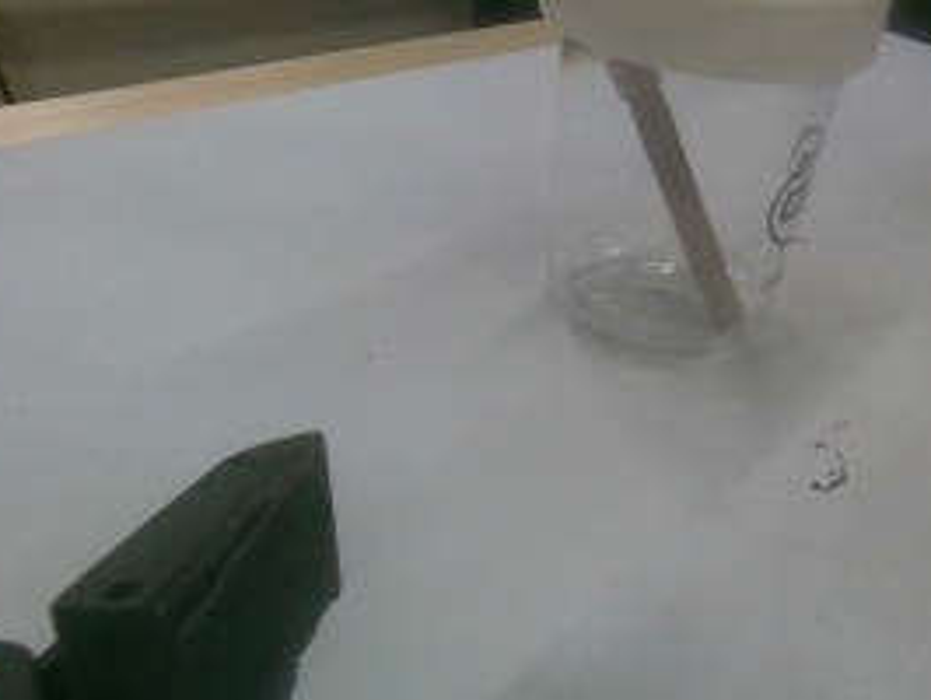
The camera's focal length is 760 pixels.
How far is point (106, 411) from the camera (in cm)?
19.2
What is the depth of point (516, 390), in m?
0.212
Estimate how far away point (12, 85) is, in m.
1.177
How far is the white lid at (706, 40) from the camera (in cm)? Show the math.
Physical span ≈ 6.6 cm
Opposite edges: (579, 40), (876, 40)
Span in the image = 876 - 579 = 297 px
Distance from the camera = focal length × physical span / span in the image = 760 × 6.6 / 297 = 16.9 cm
